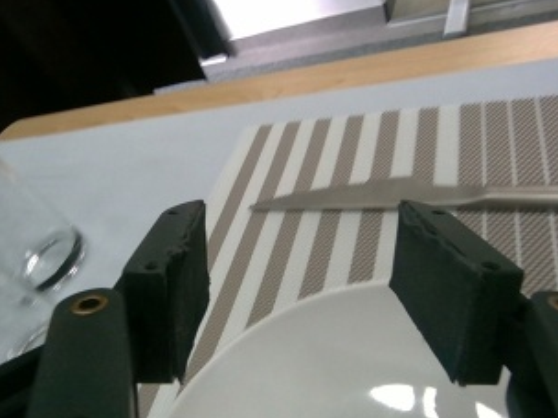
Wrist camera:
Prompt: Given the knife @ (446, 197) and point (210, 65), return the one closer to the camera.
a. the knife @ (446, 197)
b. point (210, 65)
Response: a

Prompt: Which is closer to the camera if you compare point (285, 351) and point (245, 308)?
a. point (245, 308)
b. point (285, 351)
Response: b

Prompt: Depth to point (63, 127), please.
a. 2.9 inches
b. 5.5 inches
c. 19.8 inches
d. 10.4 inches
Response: c

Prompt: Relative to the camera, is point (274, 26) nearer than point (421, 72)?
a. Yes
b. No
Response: b

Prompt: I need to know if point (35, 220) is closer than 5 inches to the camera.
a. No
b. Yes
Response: a

